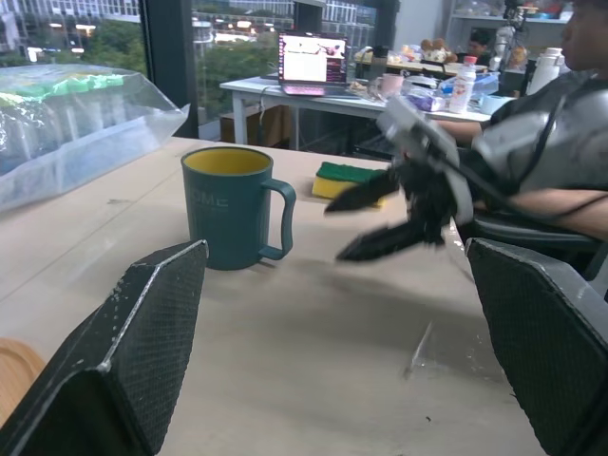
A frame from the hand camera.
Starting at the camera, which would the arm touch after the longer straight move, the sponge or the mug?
The sponge
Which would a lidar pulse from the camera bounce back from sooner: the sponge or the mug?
The mug
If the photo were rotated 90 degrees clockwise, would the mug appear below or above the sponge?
Above
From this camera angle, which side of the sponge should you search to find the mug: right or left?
Left
